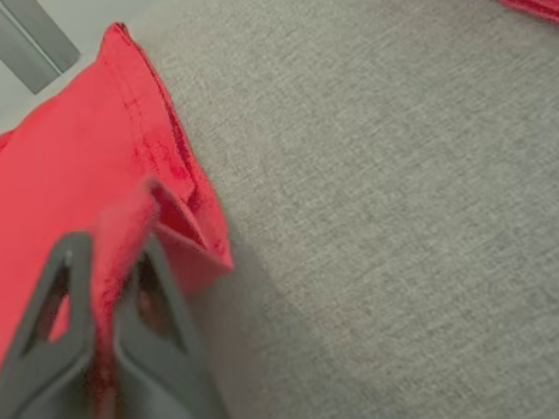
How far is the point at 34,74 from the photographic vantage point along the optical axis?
0.678 m

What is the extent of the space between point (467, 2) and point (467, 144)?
66mm

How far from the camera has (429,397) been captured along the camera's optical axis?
0.173 m

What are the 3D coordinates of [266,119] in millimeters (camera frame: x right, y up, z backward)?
(-5, 33, -262)

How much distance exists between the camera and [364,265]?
0.661ft

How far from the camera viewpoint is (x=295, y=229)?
22.0cm

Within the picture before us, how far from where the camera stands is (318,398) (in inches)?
7.23

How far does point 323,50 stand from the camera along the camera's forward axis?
0.897ft

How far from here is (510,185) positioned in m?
0.199

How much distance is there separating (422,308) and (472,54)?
0.090 metres

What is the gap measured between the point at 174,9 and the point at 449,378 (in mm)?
272

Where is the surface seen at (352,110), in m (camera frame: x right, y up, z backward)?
(0.022, 0.032, -0.243)

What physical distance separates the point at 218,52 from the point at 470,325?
0.177 metres

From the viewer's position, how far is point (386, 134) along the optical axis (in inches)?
9.05

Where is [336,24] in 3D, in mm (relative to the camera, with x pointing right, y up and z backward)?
(21, 71, -282)

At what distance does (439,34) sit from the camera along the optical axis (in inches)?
9.82
